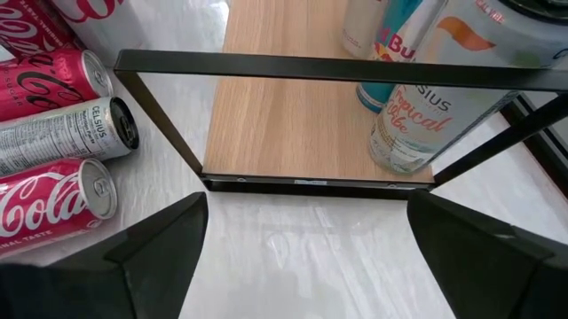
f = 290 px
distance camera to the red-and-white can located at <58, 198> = 21.3 cm
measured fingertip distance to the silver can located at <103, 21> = 30.0 cm
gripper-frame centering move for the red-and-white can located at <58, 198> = 17.8 cm left / 4.5 cm down
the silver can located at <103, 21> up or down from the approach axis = up
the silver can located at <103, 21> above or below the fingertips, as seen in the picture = above
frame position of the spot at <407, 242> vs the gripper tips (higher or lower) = lower
